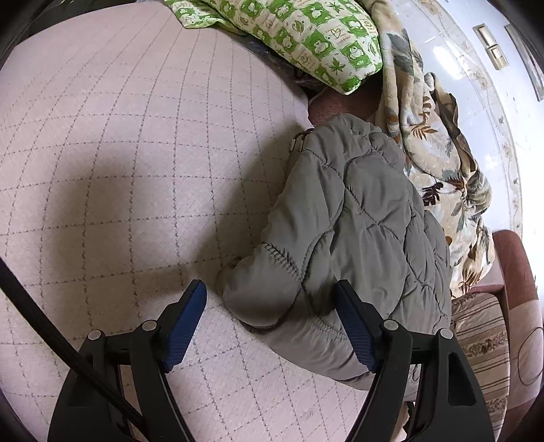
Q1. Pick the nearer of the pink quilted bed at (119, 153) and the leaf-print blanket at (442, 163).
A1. Should be the pink quilted bed.

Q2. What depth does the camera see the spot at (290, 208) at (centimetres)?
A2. Somewhere near 12.7 centimetres.

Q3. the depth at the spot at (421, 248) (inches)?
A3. The camera is 7.3 inches from the spot at (421, 248).

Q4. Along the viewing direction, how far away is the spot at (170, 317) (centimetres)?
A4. It's roughly 7.6 centimetres from the lens.

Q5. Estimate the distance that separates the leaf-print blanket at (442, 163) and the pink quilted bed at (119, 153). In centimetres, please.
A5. Estimated: 59.3 centimetres.

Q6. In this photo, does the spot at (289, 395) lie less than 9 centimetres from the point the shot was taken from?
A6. No.

